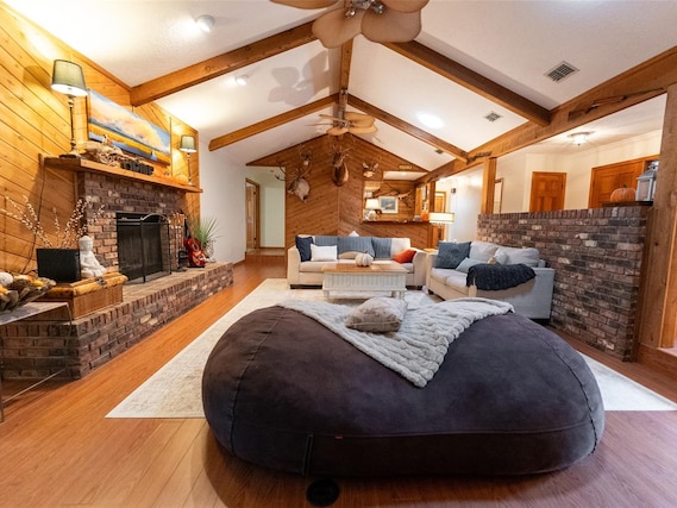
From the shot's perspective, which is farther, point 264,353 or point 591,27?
point 591,27

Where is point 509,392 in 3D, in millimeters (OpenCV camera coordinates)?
(732, 588, 1279)

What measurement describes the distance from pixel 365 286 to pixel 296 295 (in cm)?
107

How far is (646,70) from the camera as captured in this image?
7.71 feet

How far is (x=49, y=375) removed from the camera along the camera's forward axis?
2176 mm

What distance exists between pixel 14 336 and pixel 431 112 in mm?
5367

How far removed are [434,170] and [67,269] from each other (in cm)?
695

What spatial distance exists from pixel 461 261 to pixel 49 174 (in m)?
4.66

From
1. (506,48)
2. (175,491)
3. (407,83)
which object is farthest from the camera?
(407,83)

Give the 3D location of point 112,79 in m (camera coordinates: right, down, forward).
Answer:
(-2.30, -1.79, 3.27)

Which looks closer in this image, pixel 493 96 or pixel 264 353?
pixel 264 353

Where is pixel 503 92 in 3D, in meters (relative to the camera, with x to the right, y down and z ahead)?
(1.94, -1.89, 3.52)

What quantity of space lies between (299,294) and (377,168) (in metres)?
4.61

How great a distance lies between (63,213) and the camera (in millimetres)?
2696

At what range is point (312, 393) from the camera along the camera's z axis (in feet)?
4.21

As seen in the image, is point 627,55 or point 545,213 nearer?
point 627,55

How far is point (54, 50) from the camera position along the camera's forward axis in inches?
101

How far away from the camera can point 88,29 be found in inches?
103

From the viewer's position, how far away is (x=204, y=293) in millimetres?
4186

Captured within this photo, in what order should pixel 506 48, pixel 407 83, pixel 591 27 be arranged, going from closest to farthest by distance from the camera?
pixel 591 27 → pixel 506 48 → pixel 407 83

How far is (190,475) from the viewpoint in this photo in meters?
1.37

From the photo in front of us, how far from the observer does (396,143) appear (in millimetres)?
7034

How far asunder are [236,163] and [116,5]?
16.1 feet
